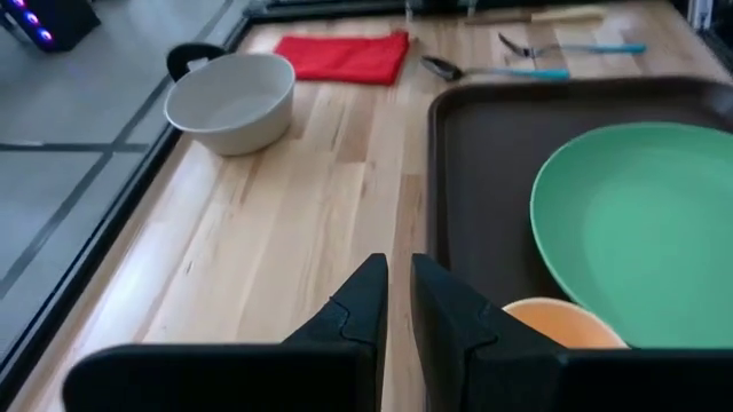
If someone accidentally deleted half the image and the part of the green plate at (632, 204) vanished, which half went, left or right?
right
In a per-half count of items, which half's total, left or right, does the white bowl at (230, 98) add to?
left
Which image half, left or right, should the arm drop a lid in so it is on the other side from the part of the tray at (499, 126)?
left
